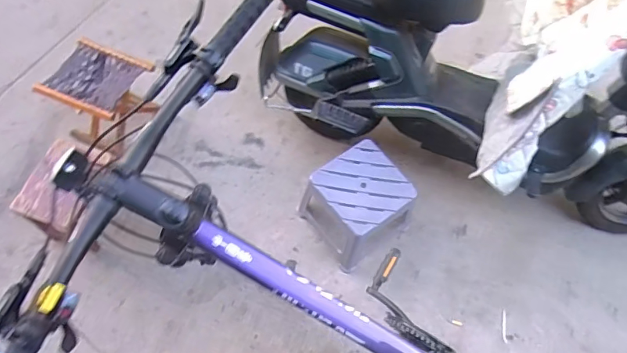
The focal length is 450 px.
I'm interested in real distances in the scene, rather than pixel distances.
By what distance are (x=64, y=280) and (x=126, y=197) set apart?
0.12 meters

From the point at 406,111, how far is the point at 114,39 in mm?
1174

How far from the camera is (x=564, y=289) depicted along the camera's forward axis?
56.81 inches

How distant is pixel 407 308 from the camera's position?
1398mm

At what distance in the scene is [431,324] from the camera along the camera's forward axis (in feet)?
4.52

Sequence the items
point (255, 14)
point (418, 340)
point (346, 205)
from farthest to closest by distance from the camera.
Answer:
point (346, 205) > point (418, 340) > point (255, 14)

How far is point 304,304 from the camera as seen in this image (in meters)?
0.67

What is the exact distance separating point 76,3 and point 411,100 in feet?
4.25

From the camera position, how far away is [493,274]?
1461mm

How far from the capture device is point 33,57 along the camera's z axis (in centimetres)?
163.5

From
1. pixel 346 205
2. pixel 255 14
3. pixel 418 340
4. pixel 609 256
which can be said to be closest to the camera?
pixel 255 14

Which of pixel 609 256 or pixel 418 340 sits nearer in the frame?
pixel 418 340

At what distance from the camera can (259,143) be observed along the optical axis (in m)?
1.61

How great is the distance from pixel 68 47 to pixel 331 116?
3.338 feet

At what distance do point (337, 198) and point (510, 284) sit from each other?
0.65m

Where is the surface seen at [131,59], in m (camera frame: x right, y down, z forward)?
(-0.578, -0.371, 1.427)

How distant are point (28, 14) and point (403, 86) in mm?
1344

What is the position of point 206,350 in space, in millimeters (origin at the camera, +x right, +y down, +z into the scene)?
(-324, 528, 1360)

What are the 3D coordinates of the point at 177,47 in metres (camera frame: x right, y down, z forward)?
(-0.173, -0.165, 0.574)

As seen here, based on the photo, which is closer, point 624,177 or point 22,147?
point 624,177

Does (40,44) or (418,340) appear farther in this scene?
(40,44)

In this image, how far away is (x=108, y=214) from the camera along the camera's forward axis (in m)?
0.55

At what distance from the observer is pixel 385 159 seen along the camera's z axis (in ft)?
4.45
